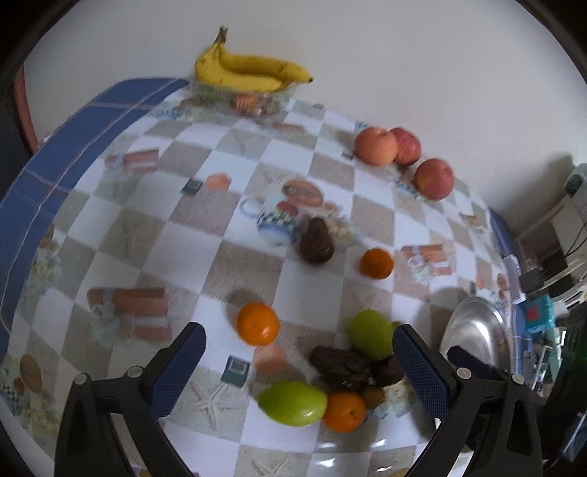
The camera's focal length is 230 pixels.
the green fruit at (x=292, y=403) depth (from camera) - 14.1 cm
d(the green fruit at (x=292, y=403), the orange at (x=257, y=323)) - 6.8 cm
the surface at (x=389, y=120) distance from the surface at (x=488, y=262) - 36.4 cm
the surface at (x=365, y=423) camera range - 17.2 cm
